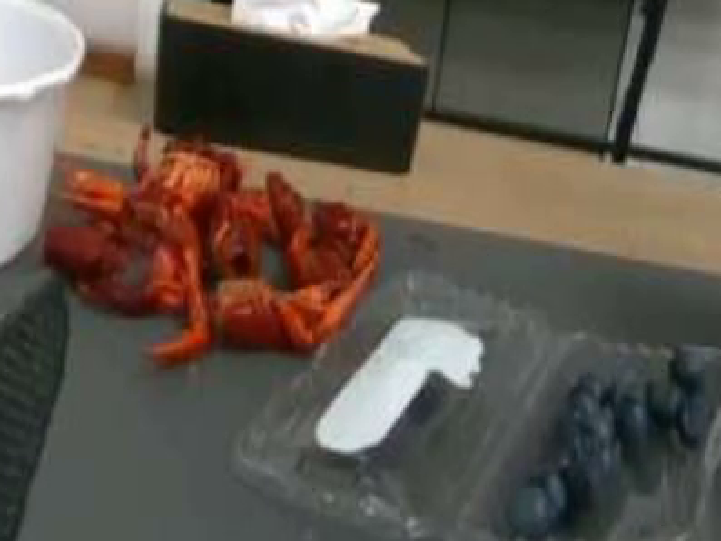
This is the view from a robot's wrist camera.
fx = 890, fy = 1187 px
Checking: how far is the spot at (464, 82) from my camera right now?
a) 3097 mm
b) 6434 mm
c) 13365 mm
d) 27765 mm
a

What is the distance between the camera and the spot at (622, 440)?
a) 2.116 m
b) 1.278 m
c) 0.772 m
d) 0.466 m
d

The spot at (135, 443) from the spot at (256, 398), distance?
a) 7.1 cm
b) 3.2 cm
a

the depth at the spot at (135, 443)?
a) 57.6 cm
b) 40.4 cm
b

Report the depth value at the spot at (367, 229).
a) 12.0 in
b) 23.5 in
b

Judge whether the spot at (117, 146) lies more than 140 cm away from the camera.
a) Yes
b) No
b

